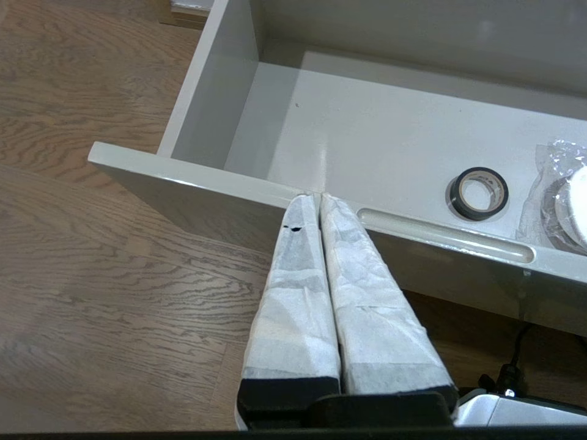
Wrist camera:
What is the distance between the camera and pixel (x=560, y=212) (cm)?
46.9 centimeters.
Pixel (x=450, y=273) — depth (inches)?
13.6 inches.
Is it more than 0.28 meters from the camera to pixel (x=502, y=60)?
Yes.
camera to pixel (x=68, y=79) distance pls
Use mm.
1080 millimeters.
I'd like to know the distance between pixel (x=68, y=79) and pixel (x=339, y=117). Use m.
0.903 meters.
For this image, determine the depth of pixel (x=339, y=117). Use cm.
54.9 centimeters.
